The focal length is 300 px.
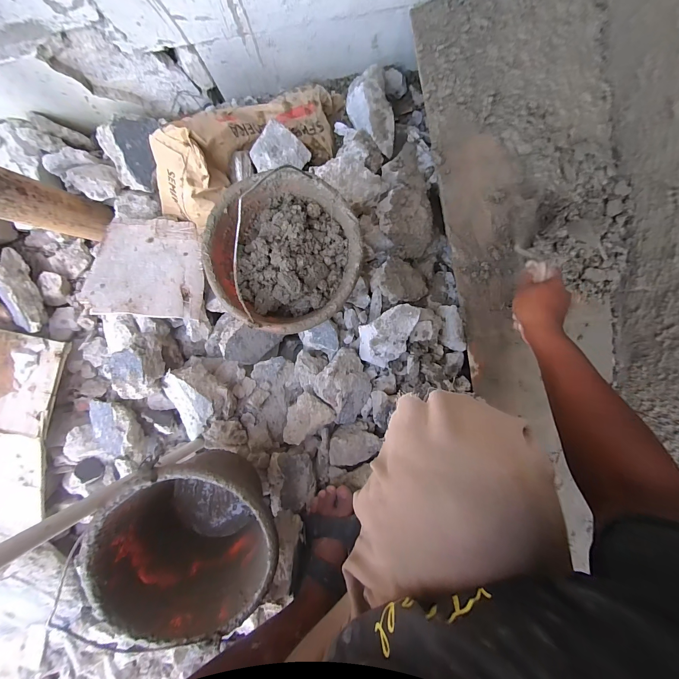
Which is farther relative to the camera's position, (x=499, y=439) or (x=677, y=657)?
(x=499, y=439)

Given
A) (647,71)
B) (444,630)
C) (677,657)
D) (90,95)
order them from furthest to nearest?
(90,95), (647,71), (444,630), (677,657)

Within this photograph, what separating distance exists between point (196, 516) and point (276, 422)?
0.219 meters

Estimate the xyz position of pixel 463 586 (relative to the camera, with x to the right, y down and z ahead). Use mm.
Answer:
(93, 186, 226)

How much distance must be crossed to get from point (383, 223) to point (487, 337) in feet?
1.050

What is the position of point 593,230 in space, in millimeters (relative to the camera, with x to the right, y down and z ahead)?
(458, -198, 543)

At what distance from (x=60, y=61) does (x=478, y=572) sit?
101.8 centimetres

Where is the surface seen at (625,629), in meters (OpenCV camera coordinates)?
(0.146, 0.149, 0.154)

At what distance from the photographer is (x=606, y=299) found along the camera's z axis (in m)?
0.623

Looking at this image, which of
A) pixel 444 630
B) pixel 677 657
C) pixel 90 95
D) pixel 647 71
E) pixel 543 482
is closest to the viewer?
pixel 677 657

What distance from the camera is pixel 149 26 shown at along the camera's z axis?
1.802 feet

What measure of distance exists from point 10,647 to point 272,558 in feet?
3.615

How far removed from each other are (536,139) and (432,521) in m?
0.672

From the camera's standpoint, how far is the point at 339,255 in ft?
1.645

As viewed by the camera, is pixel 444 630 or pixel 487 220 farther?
pixel 487 220

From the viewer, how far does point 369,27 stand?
616 millimetres

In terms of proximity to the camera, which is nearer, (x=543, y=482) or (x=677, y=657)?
(x=677, y=657)

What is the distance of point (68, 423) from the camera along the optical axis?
801 mm

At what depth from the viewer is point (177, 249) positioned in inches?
26.01

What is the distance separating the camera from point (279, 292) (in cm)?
49.5

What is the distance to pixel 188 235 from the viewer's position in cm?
67.4

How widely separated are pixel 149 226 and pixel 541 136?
0.820m

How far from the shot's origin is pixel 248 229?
53.3 centimetres
